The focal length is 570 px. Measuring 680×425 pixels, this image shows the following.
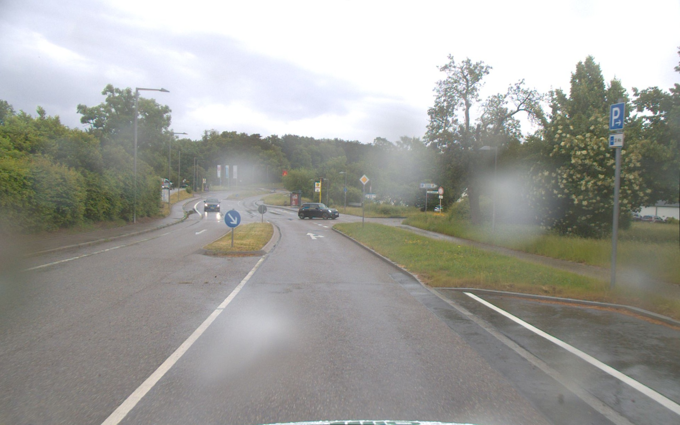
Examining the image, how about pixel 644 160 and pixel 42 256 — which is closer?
pixel 42 256

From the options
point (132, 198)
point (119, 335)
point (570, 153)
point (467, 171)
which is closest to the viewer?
point (119, 335)

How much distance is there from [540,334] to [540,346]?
0.75 metres

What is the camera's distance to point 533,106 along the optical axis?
1135 inches

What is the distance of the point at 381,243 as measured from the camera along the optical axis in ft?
72.2

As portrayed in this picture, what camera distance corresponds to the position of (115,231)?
29.9m

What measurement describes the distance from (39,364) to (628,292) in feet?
28.4

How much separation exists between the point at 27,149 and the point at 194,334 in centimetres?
2397

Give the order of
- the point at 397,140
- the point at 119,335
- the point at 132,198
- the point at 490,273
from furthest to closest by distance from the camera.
the point at 397,140, the point at 132,198, the point at 490,273, the point at 119,335

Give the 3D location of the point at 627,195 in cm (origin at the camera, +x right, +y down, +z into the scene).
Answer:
(1041, -48, 2115)

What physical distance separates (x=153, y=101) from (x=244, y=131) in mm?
51413

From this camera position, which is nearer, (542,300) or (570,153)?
(542,300)

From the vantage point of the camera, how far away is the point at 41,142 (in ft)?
89.8

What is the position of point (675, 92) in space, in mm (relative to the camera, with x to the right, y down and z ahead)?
(13084, -4409, 22687)

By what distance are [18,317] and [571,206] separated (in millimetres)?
19429

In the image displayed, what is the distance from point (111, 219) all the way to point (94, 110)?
31570mm

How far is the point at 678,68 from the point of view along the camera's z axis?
23586 mm

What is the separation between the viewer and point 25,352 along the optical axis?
20.9ft

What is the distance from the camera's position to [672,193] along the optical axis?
21041 mm

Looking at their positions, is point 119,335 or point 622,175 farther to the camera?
point 622,175

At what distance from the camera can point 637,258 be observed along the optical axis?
48.9 feet

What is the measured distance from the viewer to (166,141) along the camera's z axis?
62.0 metres

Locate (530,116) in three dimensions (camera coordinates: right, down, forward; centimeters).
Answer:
(927, -442, 2871)
